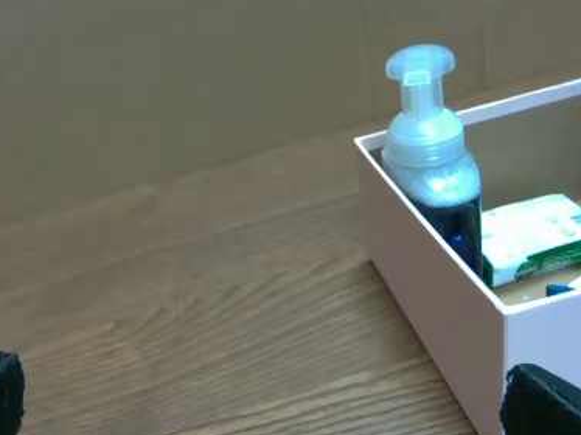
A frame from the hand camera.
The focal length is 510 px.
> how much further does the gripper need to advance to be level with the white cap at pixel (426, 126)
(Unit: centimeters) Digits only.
19.3
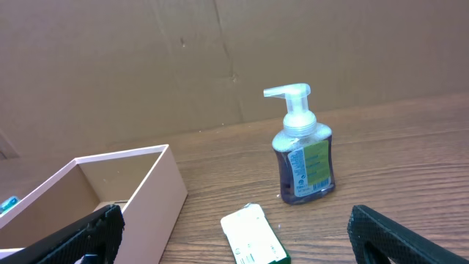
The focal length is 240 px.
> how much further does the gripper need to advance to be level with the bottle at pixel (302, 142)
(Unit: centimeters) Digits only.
20.0
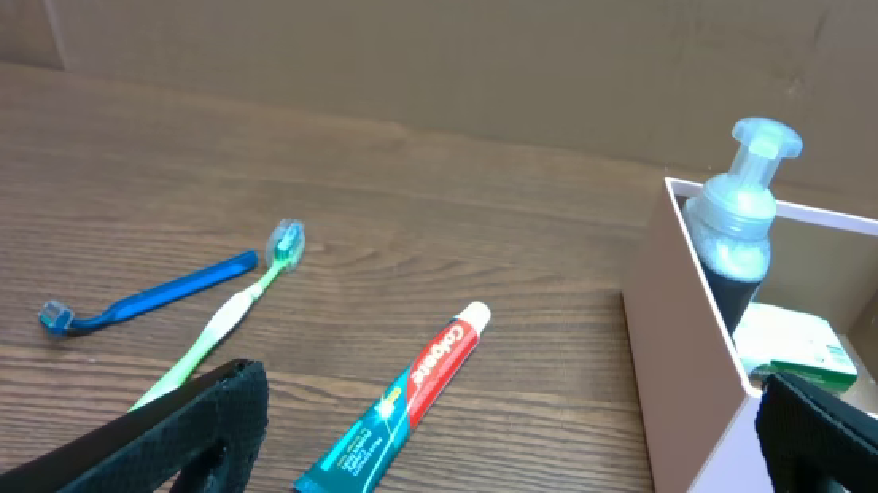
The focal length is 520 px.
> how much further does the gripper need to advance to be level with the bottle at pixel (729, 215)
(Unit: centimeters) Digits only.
17.8
